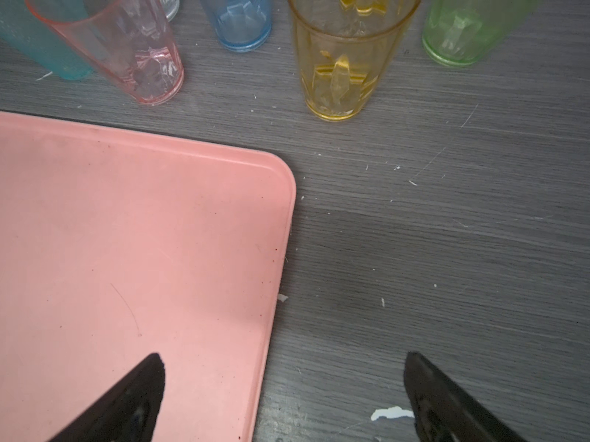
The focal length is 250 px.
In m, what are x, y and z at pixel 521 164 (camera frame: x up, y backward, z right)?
(0.044, -0.211, 0.188)

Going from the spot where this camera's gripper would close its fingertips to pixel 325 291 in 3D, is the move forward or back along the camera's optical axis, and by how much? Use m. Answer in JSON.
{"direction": "forward", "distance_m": 0.102}

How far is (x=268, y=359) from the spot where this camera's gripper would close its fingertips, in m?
0.107

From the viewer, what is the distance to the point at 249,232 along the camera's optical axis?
0.686 ft

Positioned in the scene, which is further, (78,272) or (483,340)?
(78,272)

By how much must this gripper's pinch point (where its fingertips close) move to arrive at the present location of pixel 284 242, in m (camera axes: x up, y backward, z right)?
(0.034, -0.107, -0.005)

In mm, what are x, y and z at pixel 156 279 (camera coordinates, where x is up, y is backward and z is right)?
(-46, -204, -117)

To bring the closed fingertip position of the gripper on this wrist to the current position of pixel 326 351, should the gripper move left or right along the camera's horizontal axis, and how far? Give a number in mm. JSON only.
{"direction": "right", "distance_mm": 27}

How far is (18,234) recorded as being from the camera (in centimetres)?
22.0

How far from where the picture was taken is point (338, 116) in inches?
8.89

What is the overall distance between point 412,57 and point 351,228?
0.559 feet

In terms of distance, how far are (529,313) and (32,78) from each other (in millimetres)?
510

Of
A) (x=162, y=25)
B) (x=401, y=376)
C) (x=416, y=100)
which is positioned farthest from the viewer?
(x=416, y=100)

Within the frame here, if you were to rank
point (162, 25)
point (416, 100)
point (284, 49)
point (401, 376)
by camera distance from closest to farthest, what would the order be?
point (401, 376)
point (162, 25)
point (416, 100)
point (284, 49)

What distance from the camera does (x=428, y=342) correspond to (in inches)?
7.25

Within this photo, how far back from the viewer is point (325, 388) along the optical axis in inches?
7.12

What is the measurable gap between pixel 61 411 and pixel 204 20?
363 millimetres

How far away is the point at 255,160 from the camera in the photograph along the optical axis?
0.222 meters

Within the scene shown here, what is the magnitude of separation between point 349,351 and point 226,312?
9.9cm

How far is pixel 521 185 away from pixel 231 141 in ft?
0.820

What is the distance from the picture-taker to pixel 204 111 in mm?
241

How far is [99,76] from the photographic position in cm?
25.8

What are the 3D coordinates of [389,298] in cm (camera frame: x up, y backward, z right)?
(-5.6, -19.3, 7.2)

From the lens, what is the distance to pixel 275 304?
0.191 m

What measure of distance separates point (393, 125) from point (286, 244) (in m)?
0.140

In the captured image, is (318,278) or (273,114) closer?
(318,278)

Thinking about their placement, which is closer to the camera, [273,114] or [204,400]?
[204,400]
